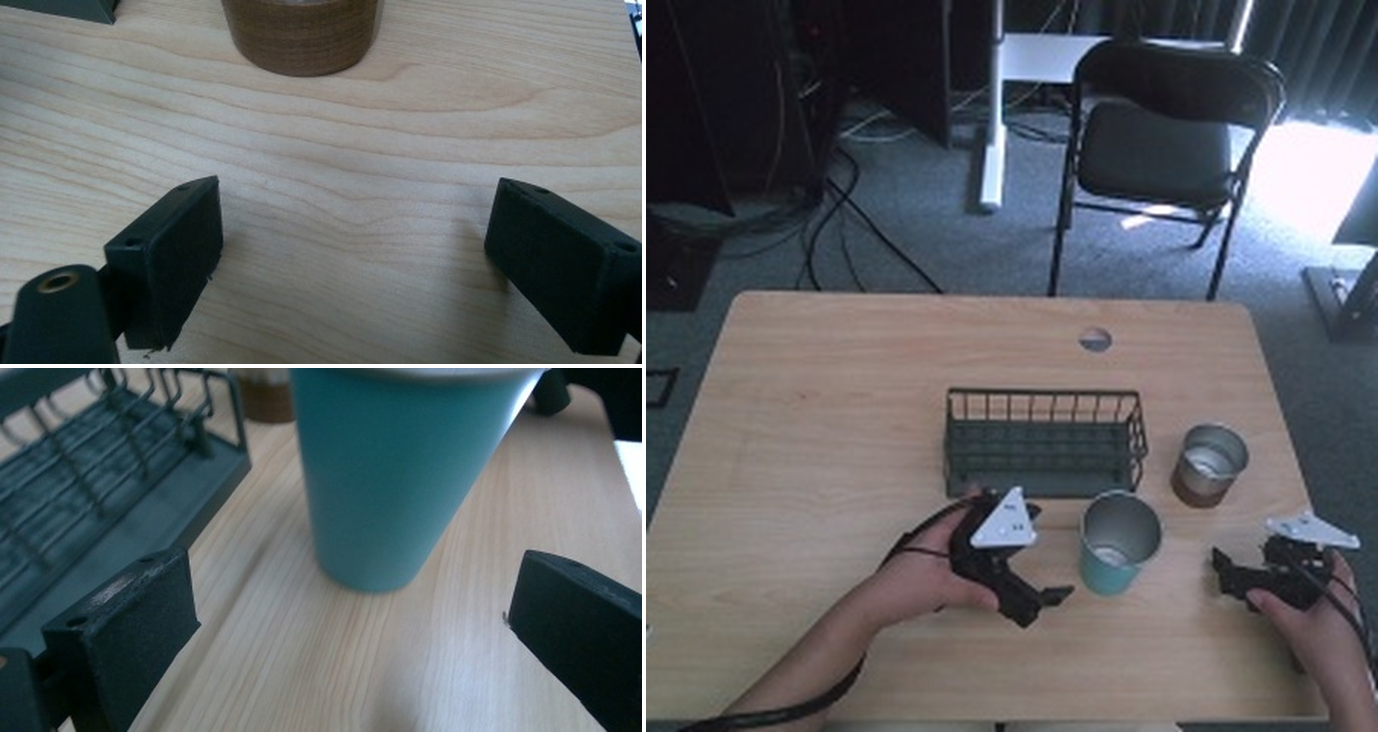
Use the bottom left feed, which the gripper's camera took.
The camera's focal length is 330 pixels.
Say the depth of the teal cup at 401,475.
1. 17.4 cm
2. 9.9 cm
2. 9.9 cm
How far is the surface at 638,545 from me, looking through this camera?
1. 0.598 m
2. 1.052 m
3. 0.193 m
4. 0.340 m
3. 0.193 m
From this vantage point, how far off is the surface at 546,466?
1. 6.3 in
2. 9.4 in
2. 9.4 in
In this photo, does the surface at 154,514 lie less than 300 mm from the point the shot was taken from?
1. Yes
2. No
1. Yes
